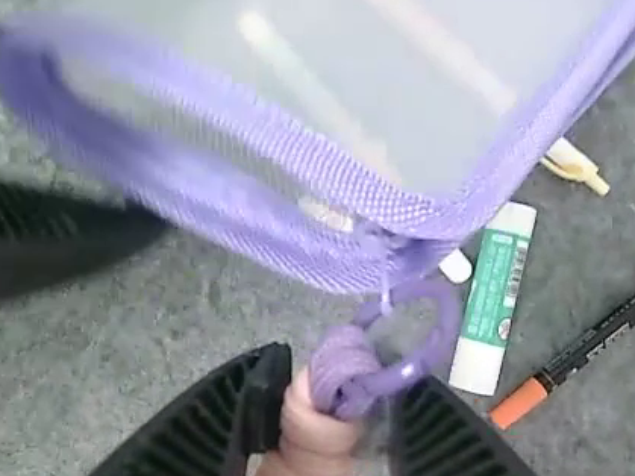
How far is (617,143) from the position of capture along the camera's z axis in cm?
30.4

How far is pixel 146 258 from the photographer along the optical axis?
0.29 m

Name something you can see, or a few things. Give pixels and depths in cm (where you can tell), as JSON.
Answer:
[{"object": "glue stick", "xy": [493, 296], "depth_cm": 29.1}, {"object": "orange pen", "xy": [619, 326], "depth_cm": 29.5}, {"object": "ring", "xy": [406, 329]}]

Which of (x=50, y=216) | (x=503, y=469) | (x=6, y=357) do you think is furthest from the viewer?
(x=6, y=357)

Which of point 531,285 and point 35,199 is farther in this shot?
point 531,285

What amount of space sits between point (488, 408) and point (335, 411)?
0.19 meters

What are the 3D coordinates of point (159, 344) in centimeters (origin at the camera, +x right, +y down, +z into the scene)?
(-6.5, 4.4, 28.6)

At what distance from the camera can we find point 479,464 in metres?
0.10

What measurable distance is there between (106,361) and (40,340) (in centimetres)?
2.7

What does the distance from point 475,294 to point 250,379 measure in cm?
18.8

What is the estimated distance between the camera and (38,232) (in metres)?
0.14

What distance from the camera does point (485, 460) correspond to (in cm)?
9.7

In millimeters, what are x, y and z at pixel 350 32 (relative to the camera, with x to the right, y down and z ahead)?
(15, -88, 296)

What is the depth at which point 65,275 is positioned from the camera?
14.9 centimetres

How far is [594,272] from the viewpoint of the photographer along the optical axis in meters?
0.30

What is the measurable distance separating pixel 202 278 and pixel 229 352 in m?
0.03

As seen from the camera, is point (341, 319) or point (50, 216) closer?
point (50, 216)

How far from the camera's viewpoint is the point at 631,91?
30.7 centimetres
